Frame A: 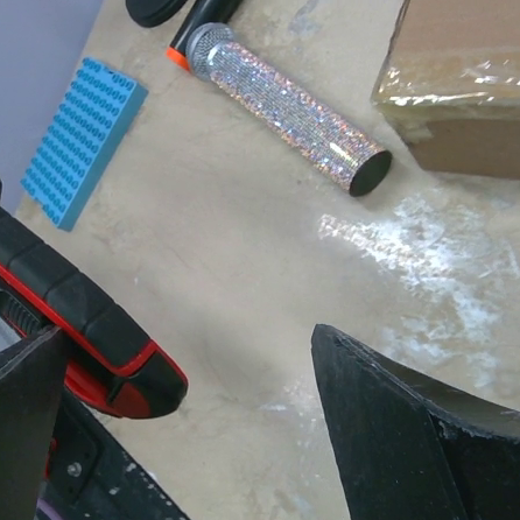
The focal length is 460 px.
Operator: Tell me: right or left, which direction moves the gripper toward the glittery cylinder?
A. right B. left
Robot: A
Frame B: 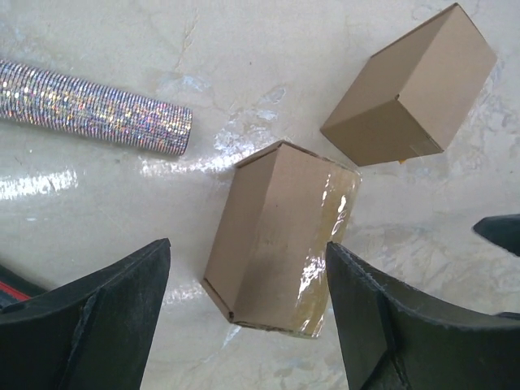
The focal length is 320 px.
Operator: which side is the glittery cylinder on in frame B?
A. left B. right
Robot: A
